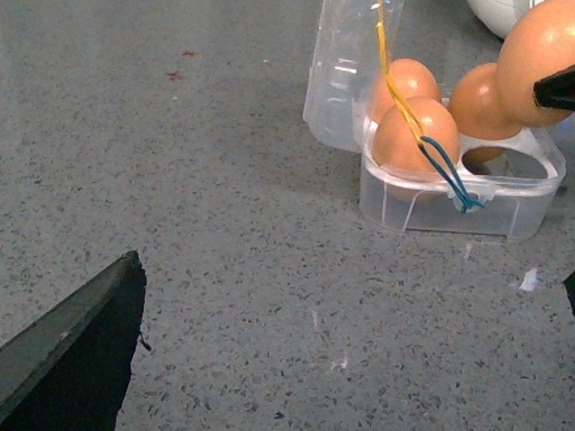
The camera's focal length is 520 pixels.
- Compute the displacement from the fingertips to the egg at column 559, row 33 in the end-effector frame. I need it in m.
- right by 0.097 m, then up by 0.007 m, then forward by 0.139 m
